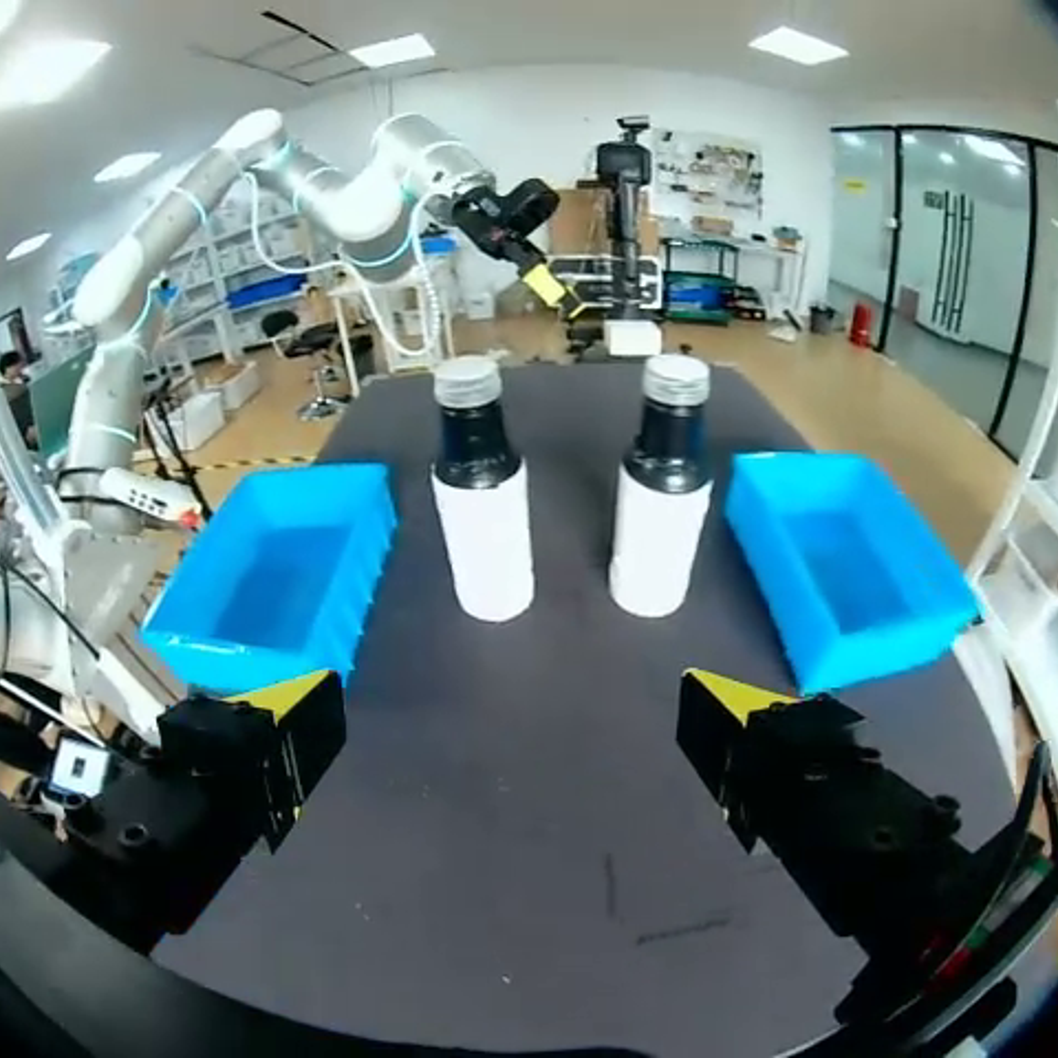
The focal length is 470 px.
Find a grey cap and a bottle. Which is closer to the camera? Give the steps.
Grey cap: pixel (466, 380), depth ≈ 25.5 cm
Bottle: pixel (477, 474), depth ≈ 28.5 cm
Compare the depths: 25.5 < 28.5
Closer to the camera: grey cap
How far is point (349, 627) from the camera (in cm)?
32.0
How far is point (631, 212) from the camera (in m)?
2.063
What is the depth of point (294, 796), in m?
0.075
